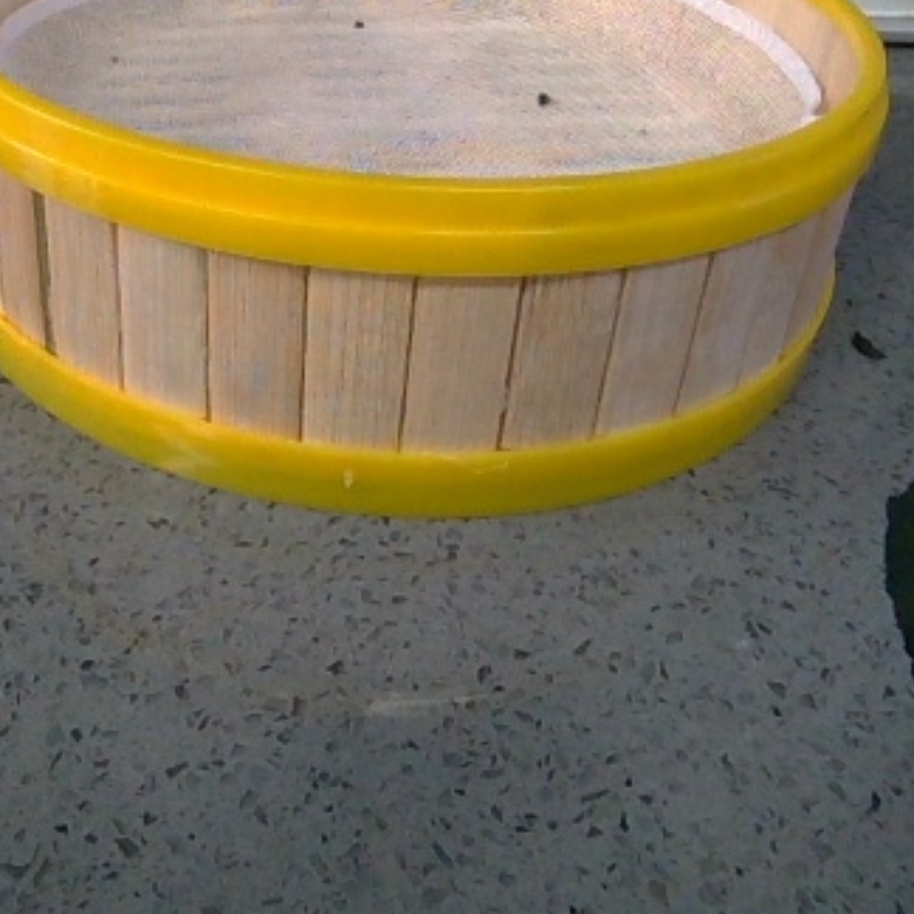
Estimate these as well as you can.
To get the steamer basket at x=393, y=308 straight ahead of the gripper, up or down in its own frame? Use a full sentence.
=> To aim directly at the steamer basket at x=393, y=308, the end effector must shift, in its own frame, down.
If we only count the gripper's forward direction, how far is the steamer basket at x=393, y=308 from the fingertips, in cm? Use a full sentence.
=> The steamer basket at x=393, y=308 lies ahead of the gripper tips, along the gripper axis, by 8.2 centimeters.
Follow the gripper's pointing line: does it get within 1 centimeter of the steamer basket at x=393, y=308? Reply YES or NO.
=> NO
